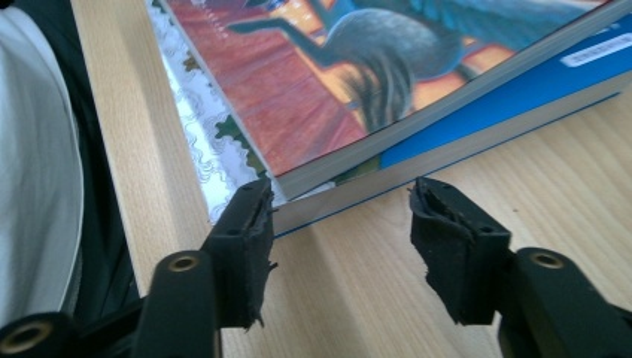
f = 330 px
distance from camera to the point at (x=549, y=260)? Reply in plain English.

It's about 0.065 metres away.

distance from camera to the point at (x=585, y=61)? Reply in plain English.

It's about 0.157 metres away.

distance from camera to the point at (x=142, y=199)? Reply in plain English.

It's about 0.155 metres away.

